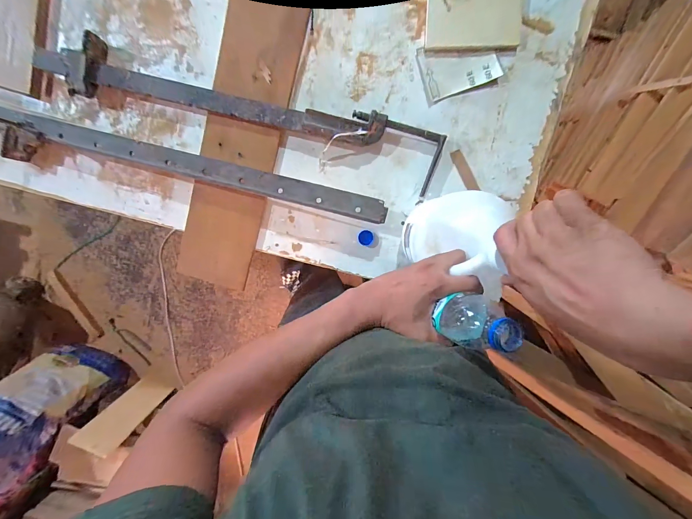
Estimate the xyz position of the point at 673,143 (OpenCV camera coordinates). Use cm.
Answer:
(94.8, -33.7, 86.6)

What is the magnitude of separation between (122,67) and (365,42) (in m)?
0.474

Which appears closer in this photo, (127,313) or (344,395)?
(344,395)

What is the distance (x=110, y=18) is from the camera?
58.8 centimetres

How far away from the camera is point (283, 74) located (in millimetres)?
573

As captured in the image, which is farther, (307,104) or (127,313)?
(127,313)

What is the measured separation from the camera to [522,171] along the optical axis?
57.5 cm

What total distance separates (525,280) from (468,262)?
98 mm

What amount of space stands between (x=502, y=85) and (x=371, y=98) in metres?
0.243

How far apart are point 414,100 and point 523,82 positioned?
0.201 meters

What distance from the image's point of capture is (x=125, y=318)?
60.42 inches

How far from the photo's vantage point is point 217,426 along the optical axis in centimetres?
29.9

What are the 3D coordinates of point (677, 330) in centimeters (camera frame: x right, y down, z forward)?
(19.3, 4.1, 17.4)

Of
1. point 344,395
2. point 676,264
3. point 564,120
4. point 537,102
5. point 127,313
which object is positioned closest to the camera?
point 344,395

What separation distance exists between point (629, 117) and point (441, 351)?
114.9 centimetres

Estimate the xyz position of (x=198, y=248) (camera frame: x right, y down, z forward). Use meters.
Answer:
(-0.305, -0.024, 0.622)

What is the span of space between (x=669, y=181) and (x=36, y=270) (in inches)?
99.75

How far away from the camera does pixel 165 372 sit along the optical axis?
4.864 ft

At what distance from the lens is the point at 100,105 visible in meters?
0.603

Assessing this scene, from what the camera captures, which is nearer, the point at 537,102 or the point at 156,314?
the point at 537,102

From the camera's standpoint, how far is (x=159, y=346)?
1.501 metres

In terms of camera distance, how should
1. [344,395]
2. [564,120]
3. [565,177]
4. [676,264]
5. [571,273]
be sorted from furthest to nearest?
[564,120], [565,177], [676,264], [344,395], [571,273]

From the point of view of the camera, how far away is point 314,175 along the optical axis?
23.75 inches
